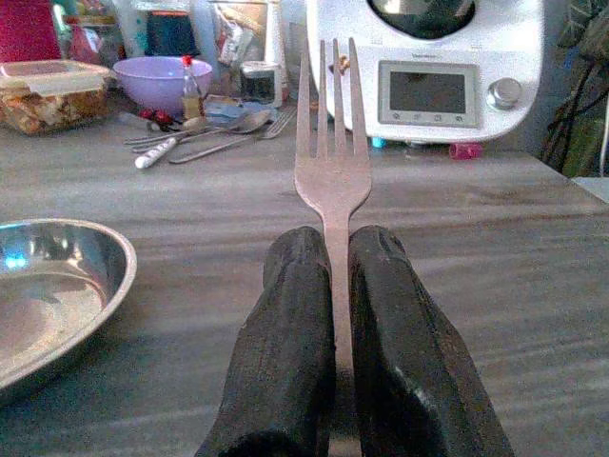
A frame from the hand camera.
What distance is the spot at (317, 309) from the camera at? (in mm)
Roughly 65 mm from the viewpoint.
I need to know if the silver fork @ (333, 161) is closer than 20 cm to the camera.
yes
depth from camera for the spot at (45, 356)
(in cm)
It's about 15 cm away.
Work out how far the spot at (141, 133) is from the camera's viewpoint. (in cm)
Depth: 49 cm.
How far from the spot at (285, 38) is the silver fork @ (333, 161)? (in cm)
Somewhere around 60 cm.
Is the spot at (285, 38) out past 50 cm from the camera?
yes
